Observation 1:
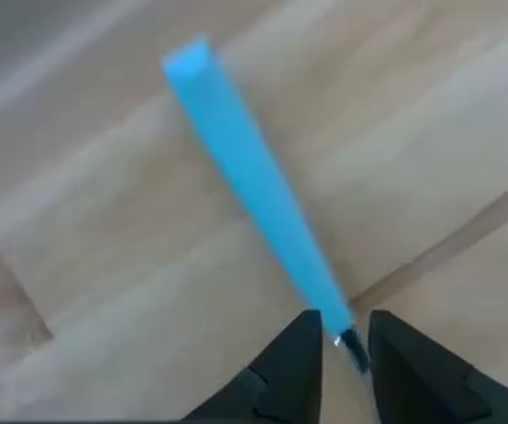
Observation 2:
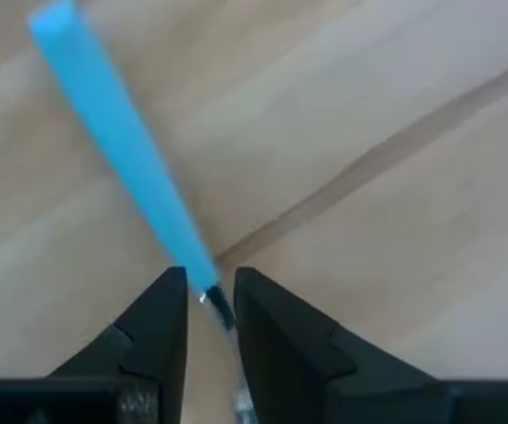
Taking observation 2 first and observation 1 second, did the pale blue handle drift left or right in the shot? right
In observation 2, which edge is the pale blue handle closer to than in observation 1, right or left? left
